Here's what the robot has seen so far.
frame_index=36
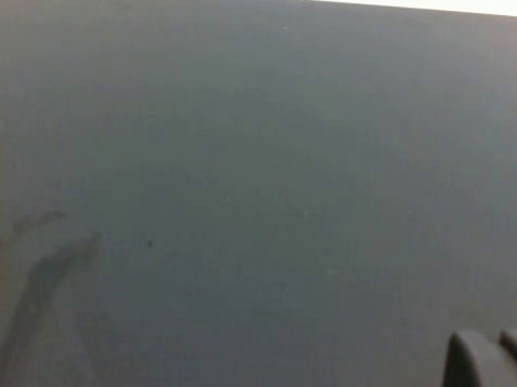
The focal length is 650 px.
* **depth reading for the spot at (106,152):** 15.1 inches.
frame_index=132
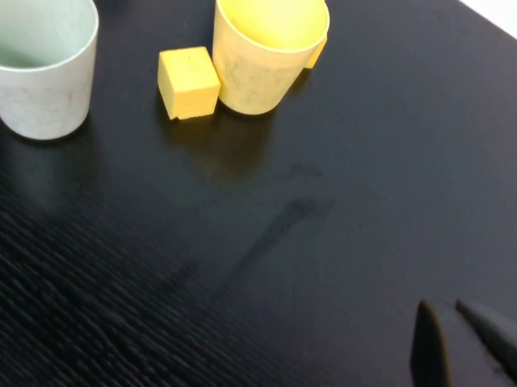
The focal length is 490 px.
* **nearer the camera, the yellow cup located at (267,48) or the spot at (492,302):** The yellow cup located at (267,48).
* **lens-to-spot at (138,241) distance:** 12.9 inches.
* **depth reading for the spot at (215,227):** 13.6 inches.
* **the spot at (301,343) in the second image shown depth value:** 12.8 inches.
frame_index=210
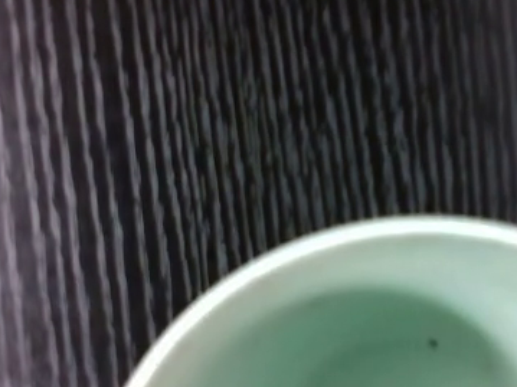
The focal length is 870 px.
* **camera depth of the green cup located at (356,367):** 7.2 inches.
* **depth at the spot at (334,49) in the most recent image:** 7.8 inches.
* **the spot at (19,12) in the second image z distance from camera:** 12.2 inches.
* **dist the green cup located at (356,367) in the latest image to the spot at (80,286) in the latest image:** 2.5 inches.
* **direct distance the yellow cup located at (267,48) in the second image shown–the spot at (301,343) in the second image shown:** 7.8 inches.
